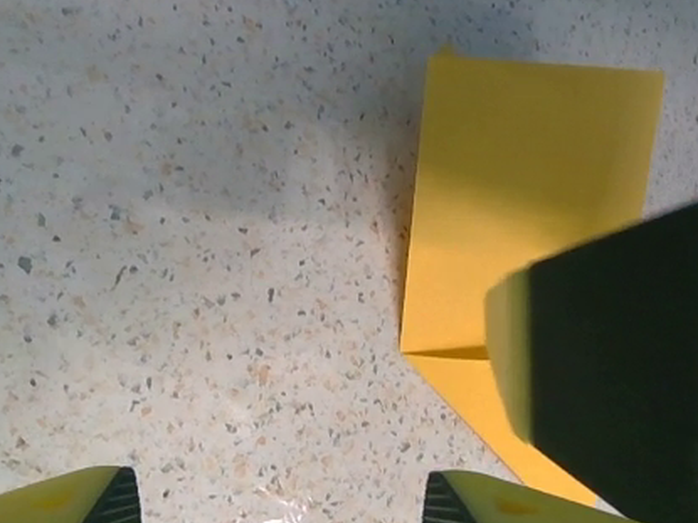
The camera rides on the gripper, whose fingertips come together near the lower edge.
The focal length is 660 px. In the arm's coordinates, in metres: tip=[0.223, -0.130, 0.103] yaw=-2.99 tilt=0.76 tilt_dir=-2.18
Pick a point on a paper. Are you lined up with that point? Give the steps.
Paper: at (525, 177)
Spot straight below the gripper: (87, 402)
Error right in the image ≈ 0.139 m
Error up in the image ≈ 0.069 m
Image right, in the arm's axes = (cos(yaw), sin(yaw)) = (cos(-2.99), sin(-2.99)) = (-0.989, -0.151)
Image up, in the arm's axes = (-sin(yaw), cos(yaw)) = (0.151, -0.989)
Move = error right × image right + error up × image up = 0.139 × (-0.989, -0.151) + 0.069 × (0.151, -0.989) = (-0.127, -0.089) m
Target = tip + move = (0.223, -0.130) + (-0.127, -0.089) = (0.096, -0.219) m
Distance to move = √((-0.127)² + (-0.089)²) = 0.155 m
Lined up (within 0.02 m)? 0.155 ≥ 0.02, so no
